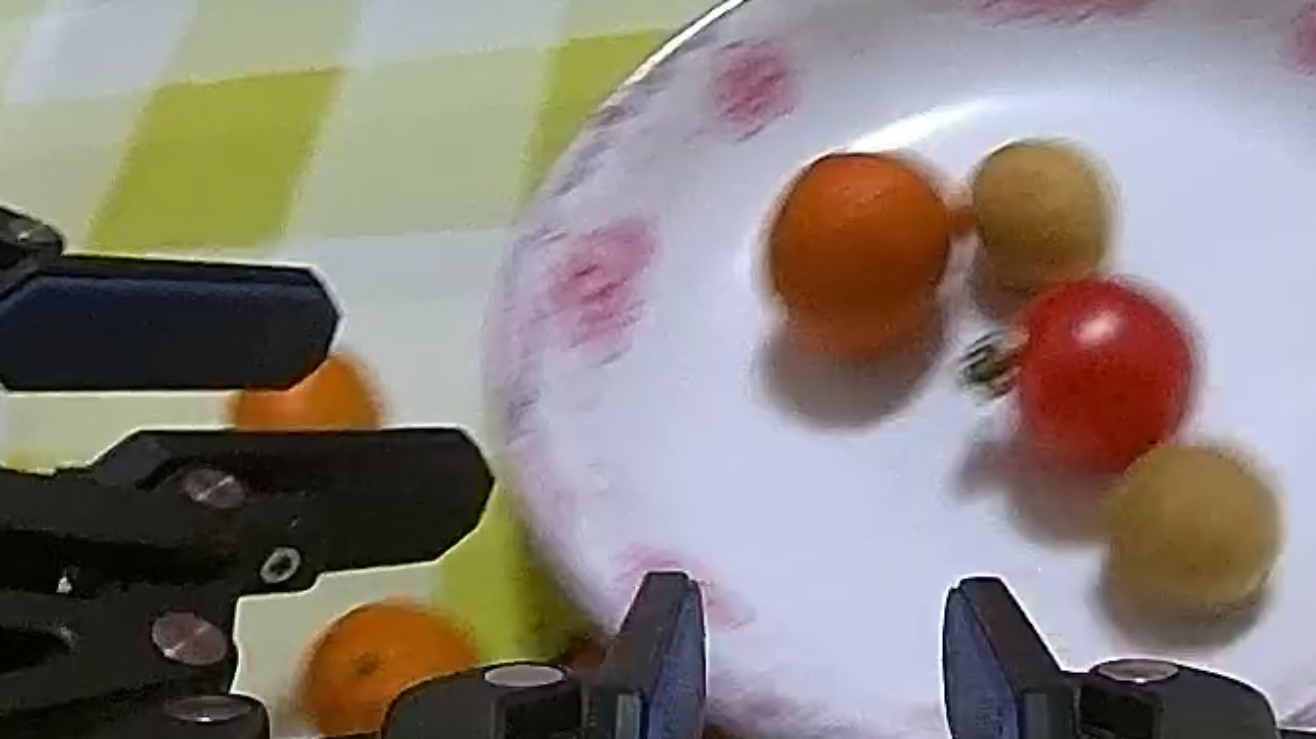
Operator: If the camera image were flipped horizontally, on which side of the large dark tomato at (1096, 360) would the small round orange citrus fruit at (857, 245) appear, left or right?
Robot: right
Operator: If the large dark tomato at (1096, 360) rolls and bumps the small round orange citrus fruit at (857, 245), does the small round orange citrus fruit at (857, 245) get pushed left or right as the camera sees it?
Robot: left
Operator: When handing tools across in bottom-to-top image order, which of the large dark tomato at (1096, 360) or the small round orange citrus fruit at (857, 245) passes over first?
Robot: the large dark tomato
